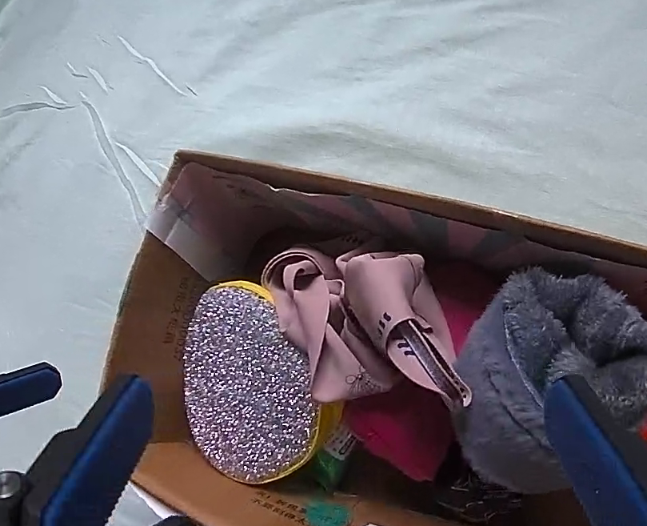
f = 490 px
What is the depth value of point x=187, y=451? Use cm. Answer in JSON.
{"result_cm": 25.7}
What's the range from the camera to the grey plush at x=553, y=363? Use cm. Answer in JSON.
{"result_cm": 15.0}
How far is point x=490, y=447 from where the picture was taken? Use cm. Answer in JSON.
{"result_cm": 15.8}
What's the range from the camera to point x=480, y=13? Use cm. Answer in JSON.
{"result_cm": 29.3}
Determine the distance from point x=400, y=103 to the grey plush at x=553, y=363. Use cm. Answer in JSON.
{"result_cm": 20.7}
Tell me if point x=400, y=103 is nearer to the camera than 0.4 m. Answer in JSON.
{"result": true}
